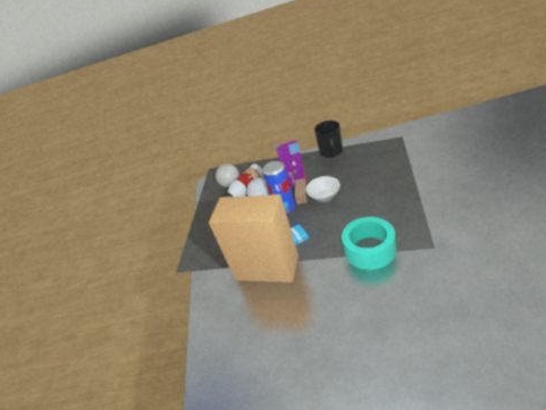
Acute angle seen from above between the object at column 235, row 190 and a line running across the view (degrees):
50 deg
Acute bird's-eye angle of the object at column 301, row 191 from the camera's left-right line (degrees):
87 deg
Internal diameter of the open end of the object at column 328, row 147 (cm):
6.8 centimetres
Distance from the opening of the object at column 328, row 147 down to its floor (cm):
7.3 centimetres
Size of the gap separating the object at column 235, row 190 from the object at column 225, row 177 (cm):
1.0 centimetres
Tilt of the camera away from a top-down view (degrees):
51 deg
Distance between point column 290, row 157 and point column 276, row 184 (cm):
11.2 centimetres
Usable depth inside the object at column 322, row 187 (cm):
2.8 centimetres
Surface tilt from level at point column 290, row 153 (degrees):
90 deg
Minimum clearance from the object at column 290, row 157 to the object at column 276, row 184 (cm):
4.8 centimetres
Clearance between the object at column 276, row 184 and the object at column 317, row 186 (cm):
3.6 centimetres
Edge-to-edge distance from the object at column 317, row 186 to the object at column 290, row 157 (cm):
3.6 centimetres
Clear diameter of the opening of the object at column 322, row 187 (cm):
8.1 centimetres
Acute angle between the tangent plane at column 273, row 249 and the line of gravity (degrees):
0 deg
